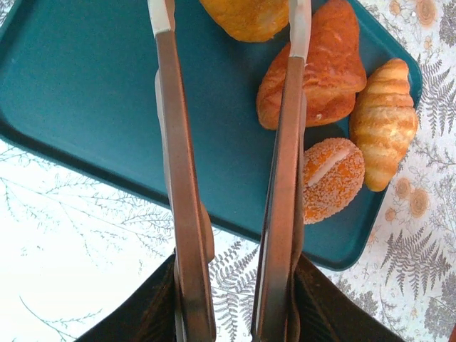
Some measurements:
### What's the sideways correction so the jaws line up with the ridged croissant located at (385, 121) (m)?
Something like 0.153m right.

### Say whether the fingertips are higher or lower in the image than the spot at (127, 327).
The fingertips are higher in the image.

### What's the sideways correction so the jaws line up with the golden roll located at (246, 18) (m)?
Something like 0.010m right.

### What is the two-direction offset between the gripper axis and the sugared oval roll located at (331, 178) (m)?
Move the gripper 0.085m right and 0.038m down.

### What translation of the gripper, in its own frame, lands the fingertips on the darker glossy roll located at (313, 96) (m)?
You'd move 0.074m right, 0.021m up and 0.183m forward.

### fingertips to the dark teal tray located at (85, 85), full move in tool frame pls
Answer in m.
You'd move 0.108m left, 0.038m up and 0.139m forward.

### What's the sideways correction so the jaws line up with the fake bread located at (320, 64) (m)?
Something like 0.073m right.

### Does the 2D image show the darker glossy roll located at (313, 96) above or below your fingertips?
The darker glossy roll located at (313, 96) appears above the fingertips in the 2D image.

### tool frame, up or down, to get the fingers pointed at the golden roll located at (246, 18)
You'd move up.

